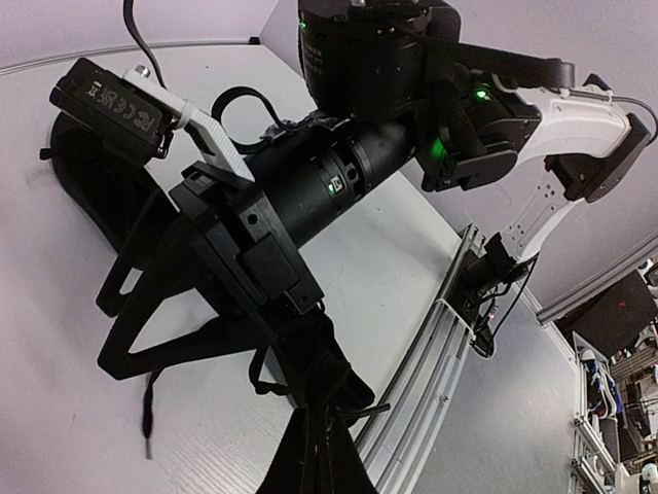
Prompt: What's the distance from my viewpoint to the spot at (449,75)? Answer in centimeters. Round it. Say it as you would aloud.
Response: fifteen centimetres

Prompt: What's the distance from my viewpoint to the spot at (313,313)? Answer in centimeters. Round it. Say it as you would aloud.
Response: thirty-four centimetres

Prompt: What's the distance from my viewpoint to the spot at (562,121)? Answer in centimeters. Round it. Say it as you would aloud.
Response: twenty centimetres

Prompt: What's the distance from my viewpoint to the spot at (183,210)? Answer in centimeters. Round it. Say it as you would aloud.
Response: fourteen centimetres

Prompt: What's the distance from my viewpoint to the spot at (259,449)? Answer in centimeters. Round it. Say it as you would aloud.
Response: twenty-nine centimetres

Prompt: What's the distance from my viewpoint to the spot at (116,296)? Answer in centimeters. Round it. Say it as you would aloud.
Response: eighteen centimetres

